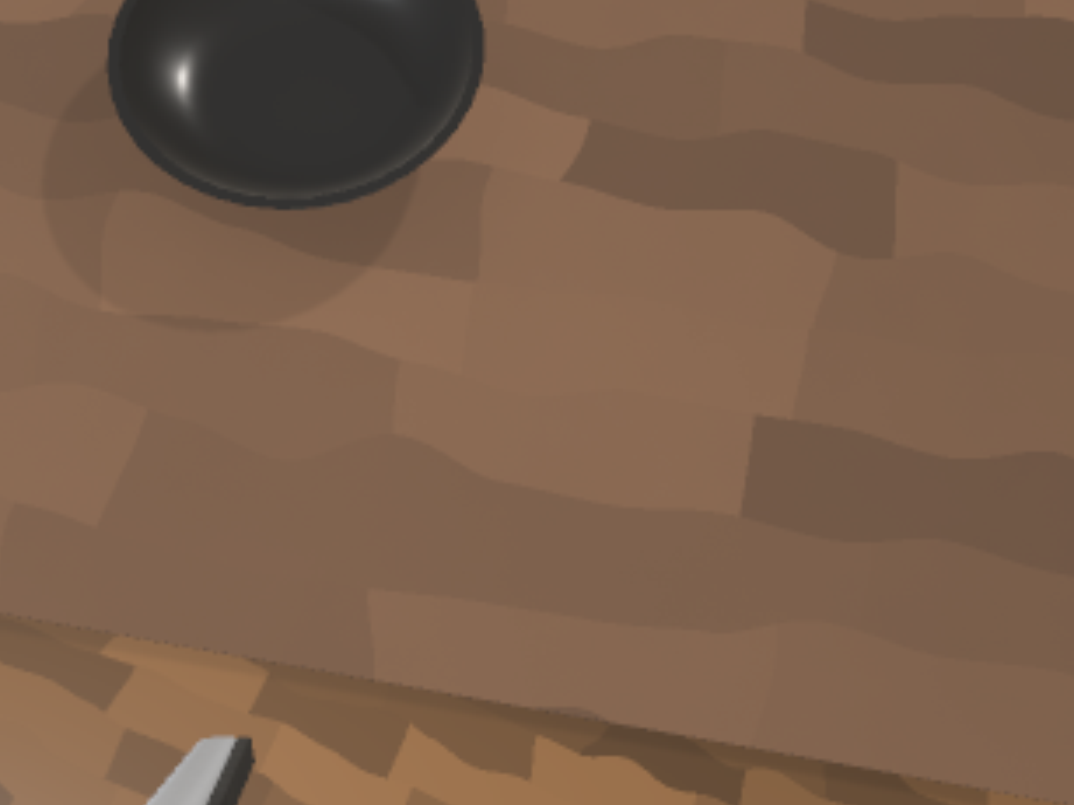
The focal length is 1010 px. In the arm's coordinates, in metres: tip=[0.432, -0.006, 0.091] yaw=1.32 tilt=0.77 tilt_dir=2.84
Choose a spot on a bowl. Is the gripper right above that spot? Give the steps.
Bowl: at (295, 54)
Spot straight below the gripper: (611, 765)
Error right in the image ≈ -0.084 m
Error up in the image ≈ 0.178 m
Image right, in the arm's axes = (cos(yaw), sin(yaw)) = (cos(1.32), sin(1.32)) = (0.248, 0.969)
Image up, in the arm's axes = (-sin(yaw), cos(yaw)) = (-0.969, 0.248)
Move = error right × image right + error up × image up = -0.084 × (0.248, 0.969) + 0.178 × (-0.969, 0.248) = (-0.193, -0.037) m
Goal = tip + move = (0.432, -0.006) + (-0.193, -0.037) = (0.239, -0.043) m
Length of the move = √((-0.193)² + (-0.037)²) = 0.197 m
Lined up (within 0.02 m)? 0.197 ≥ 0.02, so no
